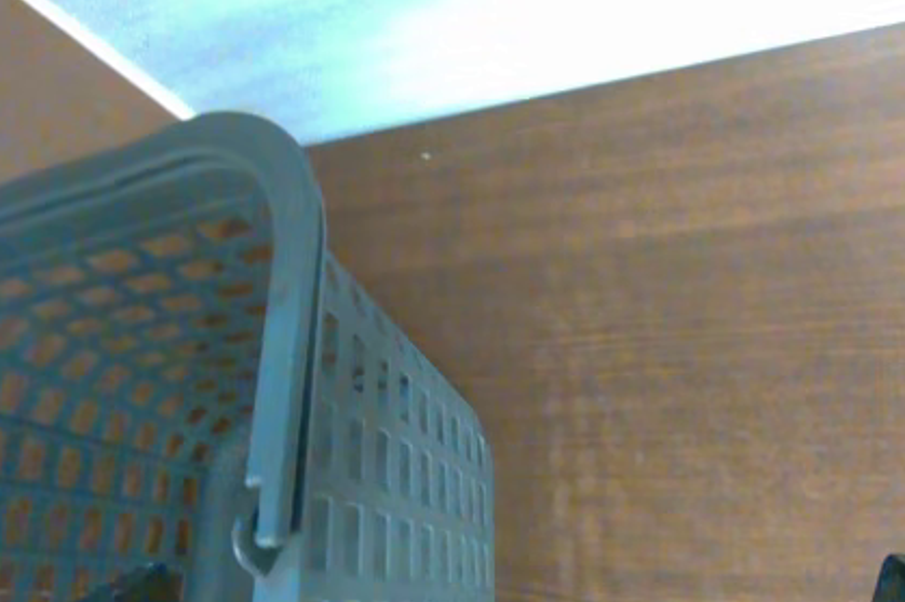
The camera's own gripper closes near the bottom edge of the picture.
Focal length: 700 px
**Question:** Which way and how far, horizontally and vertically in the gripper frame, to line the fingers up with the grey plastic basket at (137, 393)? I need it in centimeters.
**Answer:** 25 centimeters to the left, then 15 centimeters down

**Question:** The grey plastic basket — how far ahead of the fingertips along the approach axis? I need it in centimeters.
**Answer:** 32 centimeters

